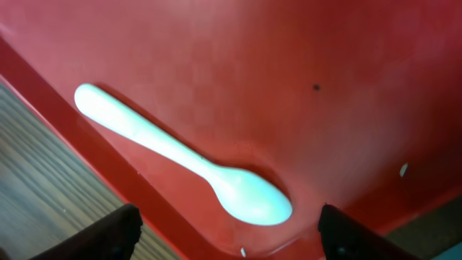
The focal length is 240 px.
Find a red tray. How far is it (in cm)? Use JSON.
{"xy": [303, 65], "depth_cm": 12.5}
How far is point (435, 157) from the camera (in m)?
0.123
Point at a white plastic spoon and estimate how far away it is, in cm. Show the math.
Position in the image: (180, 162)
Edge pixels: (75, 102), (287, 219)
Apparent size = √((287 − 75)² + (219 − 102)²) = 242 px
True size ≈ 16.4 cm
Distance = focal length × true size ÷ apparent size = 240 × 16.4 ÷ 242 = 16.3 cm
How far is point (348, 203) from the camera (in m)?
0.140
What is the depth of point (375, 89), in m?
0.121
